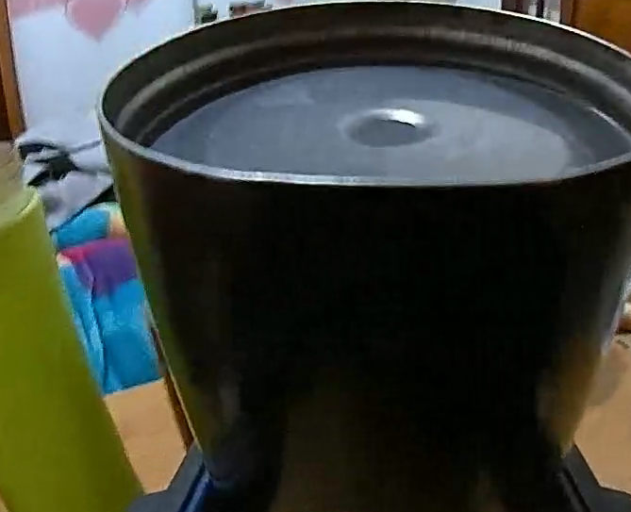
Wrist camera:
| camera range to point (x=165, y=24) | 2.010 meters |
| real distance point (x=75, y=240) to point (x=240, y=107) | 0.627 meters |
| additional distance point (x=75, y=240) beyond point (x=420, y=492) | 0.586 meters |
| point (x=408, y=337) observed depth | 0.057 meters |
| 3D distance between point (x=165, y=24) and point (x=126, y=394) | 1.972 meters |
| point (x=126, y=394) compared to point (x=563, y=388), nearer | point (x=563, y=388) |
